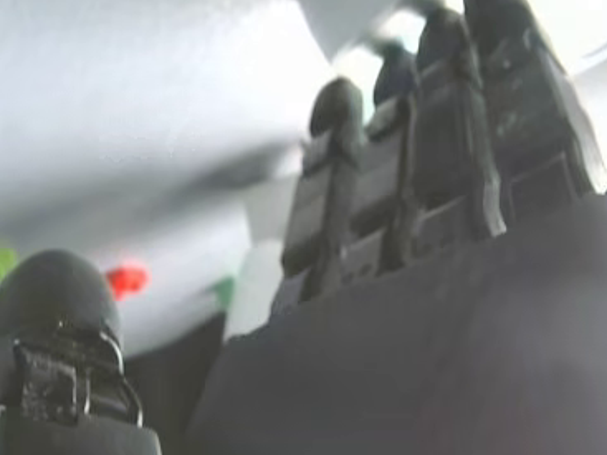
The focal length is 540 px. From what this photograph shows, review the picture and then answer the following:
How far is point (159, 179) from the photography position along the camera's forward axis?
25.5cm

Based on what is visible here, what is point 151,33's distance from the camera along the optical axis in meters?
0.16

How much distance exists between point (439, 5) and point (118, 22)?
0.09 metres

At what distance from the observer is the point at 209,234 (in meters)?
0.36

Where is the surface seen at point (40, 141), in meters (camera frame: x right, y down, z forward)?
(-0.089, -0.030, 0.188)

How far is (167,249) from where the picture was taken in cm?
35.3

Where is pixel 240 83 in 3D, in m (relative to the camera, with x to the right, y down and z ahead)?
(-0.024, -0.056, 0.205)

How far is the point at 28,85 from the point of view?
0.16m

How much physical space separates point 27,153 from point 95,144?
0.02 metres

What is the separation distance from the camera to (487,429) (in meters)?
0.06

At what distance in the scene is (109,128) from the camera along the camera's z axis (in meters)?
0.20

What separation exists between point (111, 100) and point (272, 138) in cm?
9.6

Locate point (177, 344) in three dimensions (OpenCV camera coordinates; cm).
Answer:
(-15.9, 14.8, 71.1)

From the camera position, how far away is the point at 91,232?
0.28 meters

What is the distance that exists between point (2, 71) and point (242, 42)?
0.237 ft

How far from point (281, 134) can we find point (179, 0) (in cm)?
11.7

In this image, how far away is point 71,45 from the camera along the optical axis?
0.496ft
